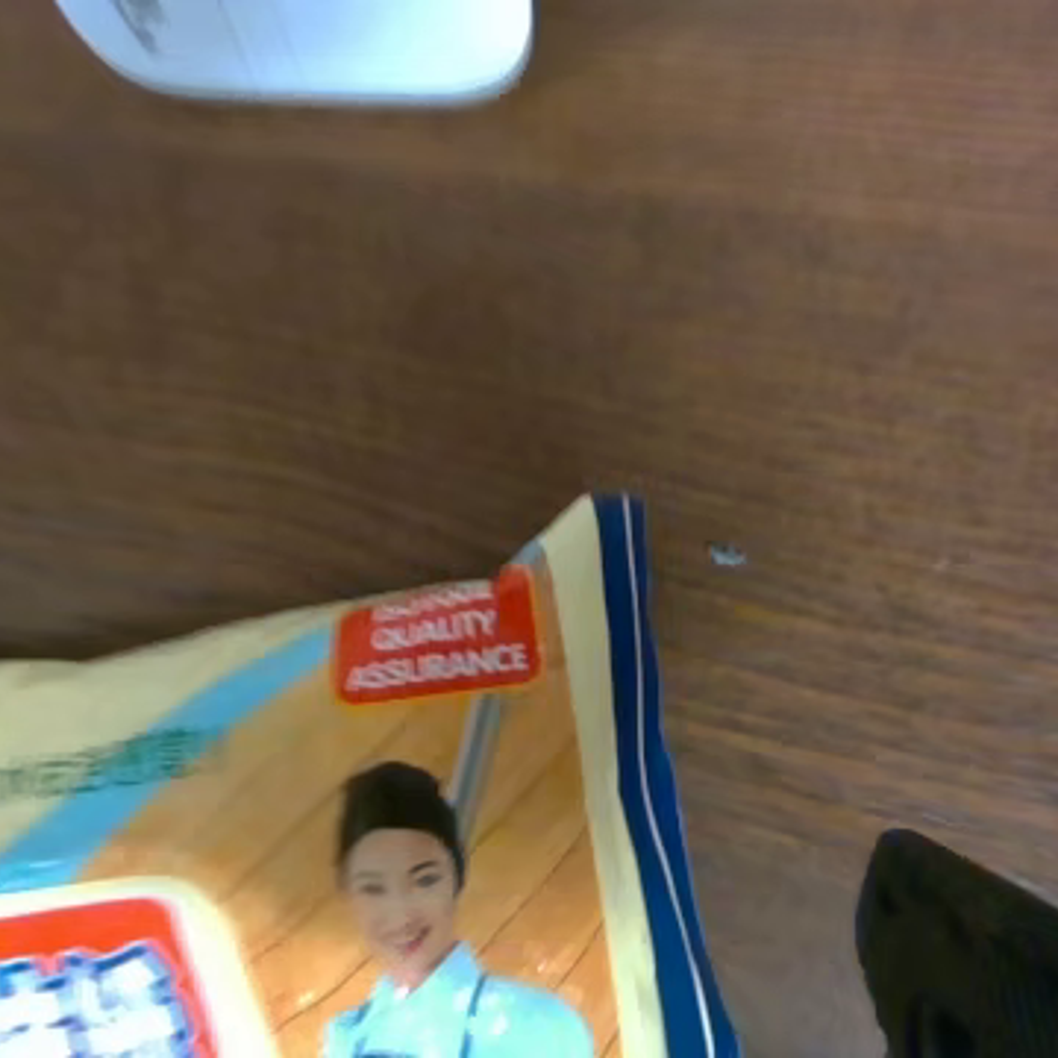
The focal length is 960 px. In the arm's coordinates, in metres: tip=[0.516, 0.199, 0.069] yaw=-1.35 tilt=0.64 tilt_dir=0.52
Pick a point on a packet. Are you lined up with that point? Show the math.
Packet: at (304, 821)
Where the gripper would land if it went straight down: (444, 835)
Error right in the image ≈ -0.018 m
Error up in the image ≈ 0.001 m
Image right, in the arm's axes = (cos(yaw), sin(yaw)) = (cos(-1.35), sin(-1.35)) = (0.219, -0.976)
Image up, in the arm's axes = (-sin(yaw), cos(yaw)) = (0.976, 0.219)
Move = error right · image right + error up · image up = -0.018 · (0.219, -0.976) + 0.001 · (0.976, 0.219) = (-0.003, 0.018) m
Target = tip + move = (0.516, 0.199) + (-0.003, 0.018) = (0.513, 0.217) m
Length of the move = √((-0.003)² + 0.018²) = 0.018 m
Lined up (within 0.02 m)? 0.018 < 0.02, so yes
